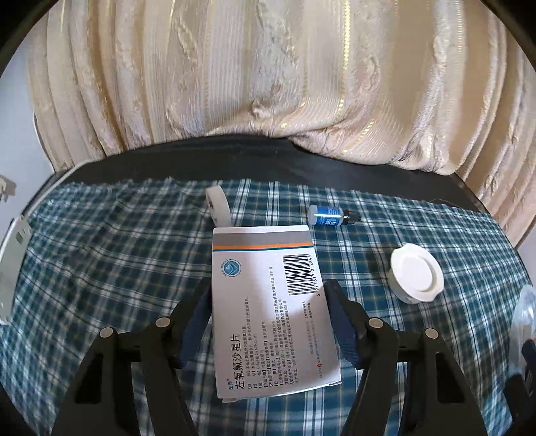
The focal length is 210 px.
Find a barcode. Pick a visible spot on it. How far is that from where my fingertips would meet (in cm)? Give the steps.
Where the fingertips would meet: at (268, 281), depth ≈ 13.1 cm
Barcode: at (300, 280), depth ≈ 11.6 cm
Ahead = object depth - fingertip depth = 11.6 - 13.1 = -1.5 cm
Right of the fingertips ≈ 1.9 cm
Down from the fingertips ≈ -0.4 cm
Distance = √(ahead² + right² + down²) = √((-1.5)² + 1.9² + (-0.4)²) = 2.5 cm
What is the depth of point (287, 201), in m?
0.243
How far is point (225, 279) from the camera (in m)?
0.112
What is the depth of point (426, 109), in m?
0.218
